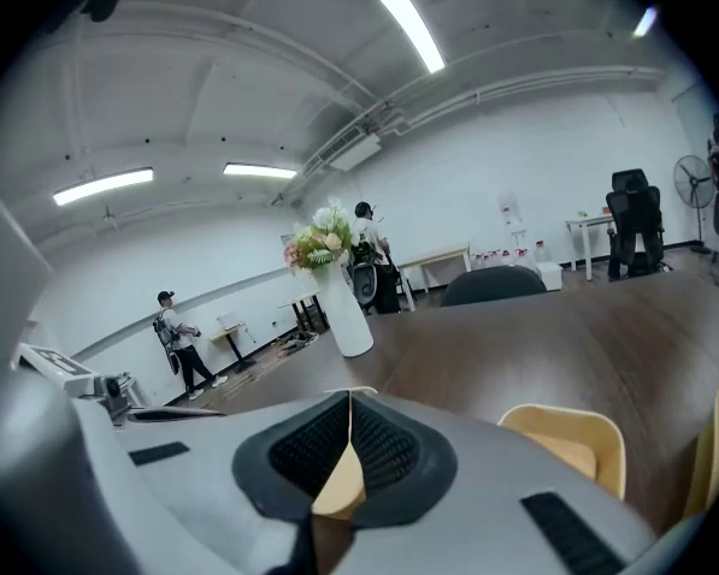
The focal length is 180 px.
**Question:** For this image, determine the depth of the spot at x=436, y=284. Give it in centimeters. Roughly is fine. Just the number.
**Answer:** 315

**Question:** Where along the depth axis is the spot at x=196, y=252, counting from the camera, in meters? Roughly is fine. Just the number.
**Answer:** 2.54

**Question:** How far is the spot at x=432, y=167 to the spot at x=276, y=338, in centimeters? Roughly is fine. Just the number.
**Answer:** 419

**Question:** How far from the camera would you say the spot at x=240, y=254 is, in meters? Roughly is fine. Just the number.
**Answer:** 3.14

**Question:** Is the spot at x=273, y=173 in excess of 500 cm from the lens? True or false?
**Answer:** false

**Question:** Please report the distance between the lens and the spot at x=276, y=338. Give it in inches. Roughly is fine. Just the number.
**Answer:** 133

